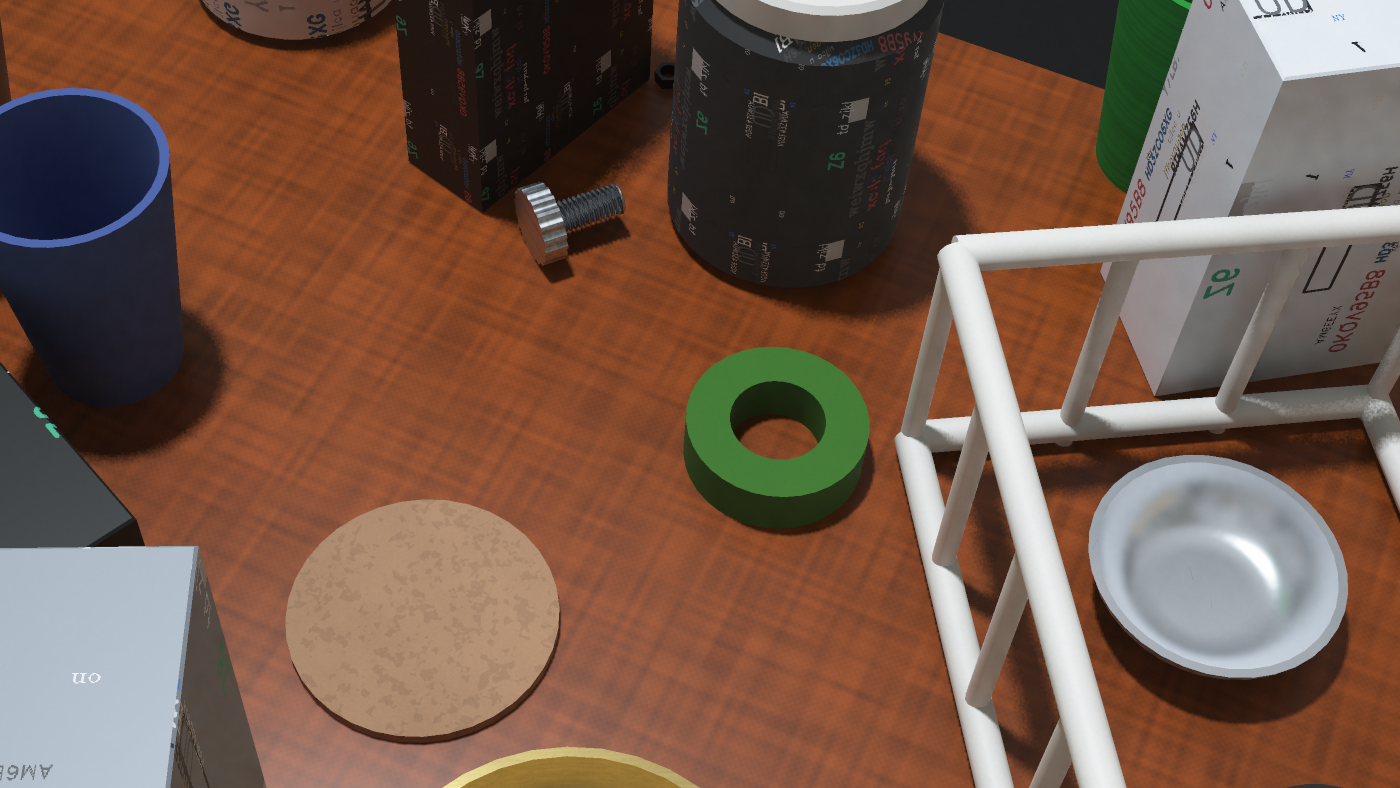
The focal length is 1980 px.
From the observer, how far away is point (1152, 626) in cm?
63.4

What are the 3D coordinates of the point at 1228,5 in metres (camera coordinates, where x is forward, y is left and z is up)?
(0.596, -0.159, 0.117)

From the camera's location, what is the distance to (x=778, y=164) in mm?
656

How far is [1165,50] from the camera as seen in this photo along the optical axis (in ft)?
2.239

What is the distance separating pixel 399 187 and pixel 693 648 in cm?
21.9

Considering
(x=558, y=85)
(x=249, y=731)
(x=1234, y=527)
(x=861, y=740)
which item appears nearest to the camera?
(x=249, y=731)

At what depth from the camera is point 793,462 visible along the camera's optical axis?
64.6cm

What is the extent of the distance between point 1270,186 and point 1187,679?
15.7cm

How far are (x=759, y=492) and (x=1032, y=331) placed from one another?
134mm

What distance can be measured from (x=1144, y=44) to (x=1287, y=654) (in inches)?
8.54

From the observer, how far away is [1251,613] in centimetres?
63.9

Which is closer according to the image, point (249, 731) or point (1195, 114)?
point (249, 731)

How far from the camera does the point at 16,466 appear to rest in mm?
564

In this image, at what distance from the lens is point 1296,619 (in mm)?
633

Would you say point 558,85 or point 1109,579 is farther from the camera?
point 558,85

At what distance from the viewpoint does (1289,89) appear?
573 mm

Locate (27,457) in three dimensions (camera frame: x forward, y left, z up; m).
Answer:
(0.566, 0.192, -0.018)

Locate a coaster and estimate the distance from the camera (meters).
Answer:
[422,620], 0.621 meters
